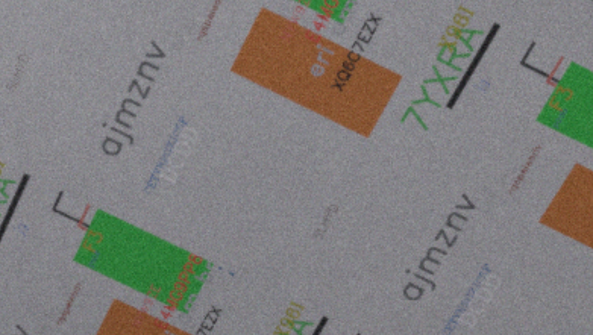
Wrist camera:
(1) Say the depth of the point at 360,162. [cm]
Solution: 15.1 cm
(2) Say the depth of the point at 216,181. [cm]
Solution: 15.1 cm
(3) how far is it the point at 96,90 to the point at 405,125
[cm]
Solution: 4.5 cm
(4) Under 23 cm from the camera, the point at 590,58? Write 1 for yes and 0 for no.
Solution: 1
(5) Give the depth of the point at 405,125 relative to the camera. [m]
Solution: 0.149 m
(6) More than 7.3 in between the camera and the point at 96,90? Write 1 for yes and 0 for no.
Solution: 0
